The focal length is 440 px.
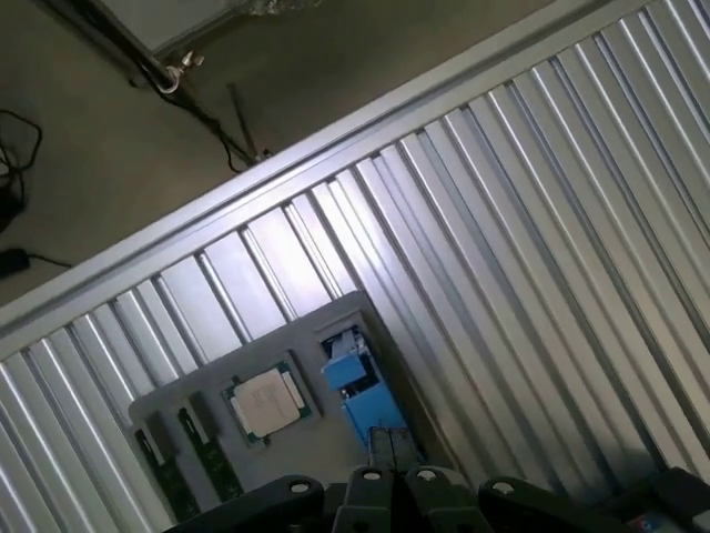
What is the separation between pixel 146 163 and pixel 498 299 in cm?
111.8

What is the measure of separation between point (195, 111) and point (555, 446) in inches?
18.51

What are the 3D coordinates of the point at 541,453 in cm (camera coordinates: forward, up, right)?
(33.8, -14.2, 14.6)

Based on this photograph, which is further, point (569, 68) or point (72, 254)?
point (72, 254)

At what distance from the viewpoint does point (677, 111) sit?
0.341 m

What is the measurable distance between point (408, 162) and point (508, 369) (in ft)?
0.586

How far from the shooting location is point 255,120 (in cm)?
116.5

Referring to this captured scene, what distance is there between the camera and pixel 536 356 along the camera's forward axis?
33.8cm

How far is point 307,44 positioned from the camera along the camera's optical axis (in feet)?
3.828

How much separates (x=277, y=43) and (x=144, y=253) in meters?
1.022

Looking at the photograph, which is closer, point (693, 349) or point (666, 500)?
point (666, 500)

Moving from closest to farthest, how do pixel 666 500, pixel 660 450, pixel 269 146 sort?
1. pixel 666 500
2. pixel 660 450
3. pixel 269 146

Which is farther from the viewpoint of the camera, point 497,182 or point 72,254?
point 72,254

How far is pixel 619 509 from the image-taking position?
32.2 cm

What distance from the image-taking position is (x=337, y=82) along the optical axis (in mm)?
1163

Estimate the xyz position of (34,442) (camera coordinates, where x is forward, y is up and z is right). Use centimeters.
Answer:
(34.3, -13.5, -25.3)

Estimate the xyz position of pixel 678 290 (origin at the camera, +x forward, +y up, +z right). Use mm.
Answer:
(341, -15, 256)

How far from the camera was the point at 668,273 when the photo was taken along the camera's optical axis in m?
0.341

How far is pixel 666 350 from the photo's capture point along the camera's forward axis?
0.337 metres

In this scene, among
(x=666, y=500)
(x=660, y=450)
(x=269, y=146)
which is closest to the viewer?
(x=666, y=500)

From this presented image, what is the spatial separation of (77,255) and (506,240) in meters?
1.209

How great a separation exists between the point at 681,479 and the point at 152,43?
124.2 centimetres

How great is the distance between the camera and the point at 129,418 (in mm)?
340
